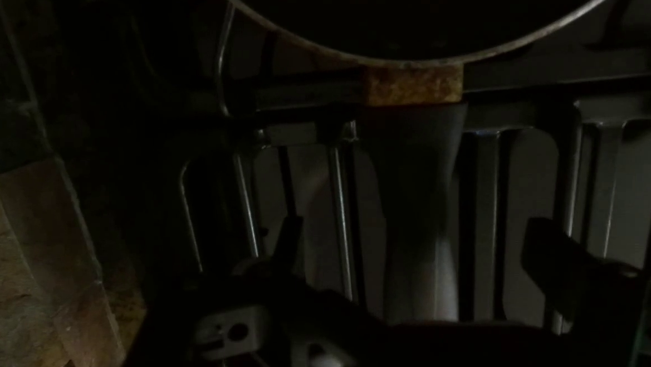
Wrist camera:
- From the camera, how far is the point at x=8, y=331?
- 245 mm
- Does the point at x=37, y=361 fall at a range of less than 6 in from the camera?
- no
